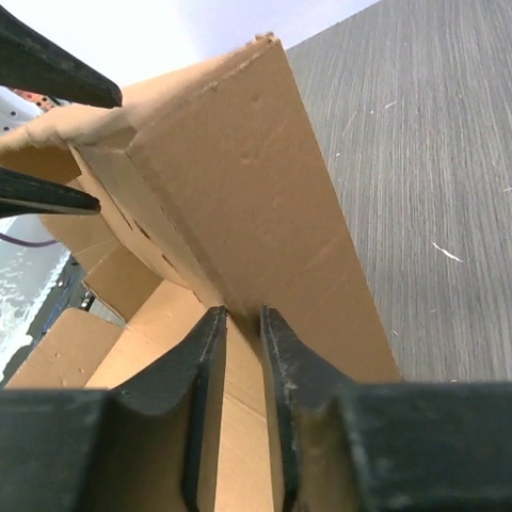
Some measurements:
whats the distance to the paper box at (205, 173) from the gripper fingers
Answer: 52 mm
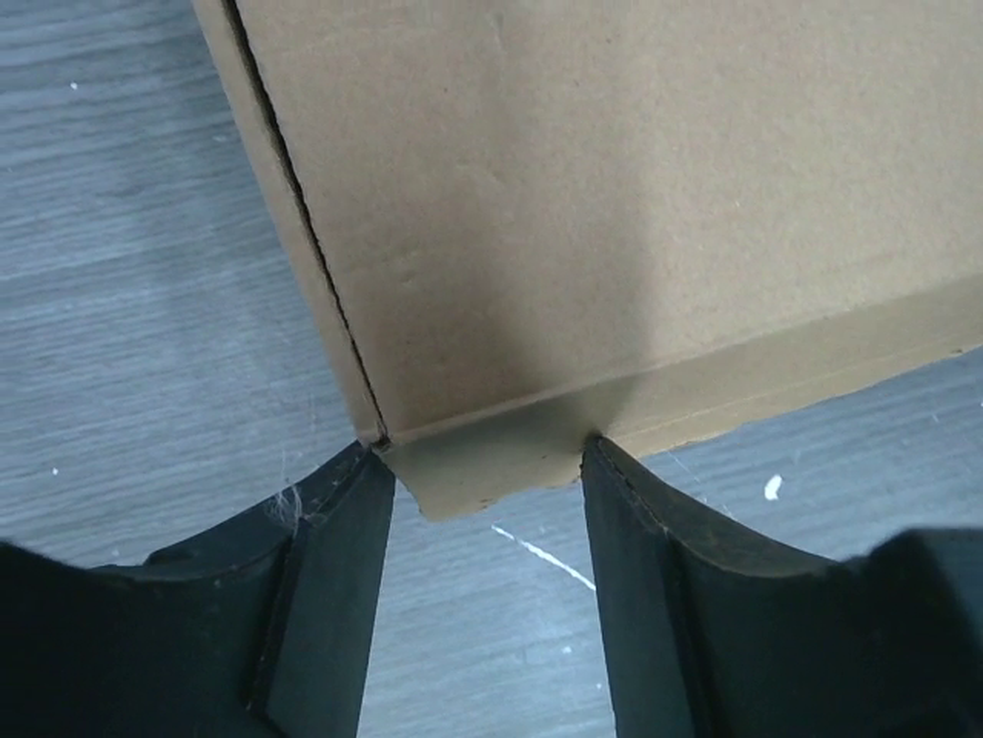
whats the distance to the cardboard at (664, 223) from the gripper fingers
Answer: 66 mm
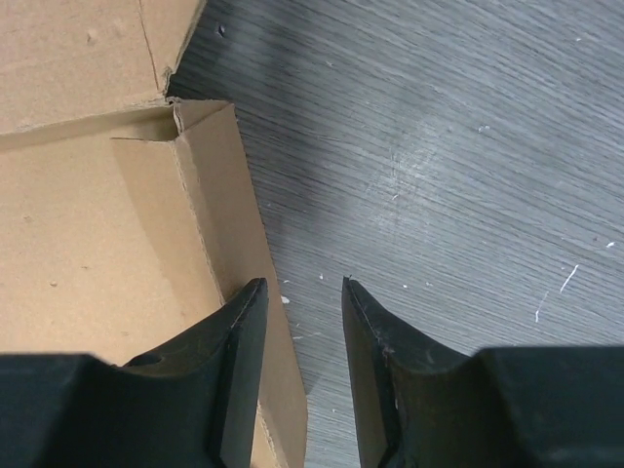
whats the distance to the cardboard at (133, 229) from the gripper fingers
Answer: 94 mm
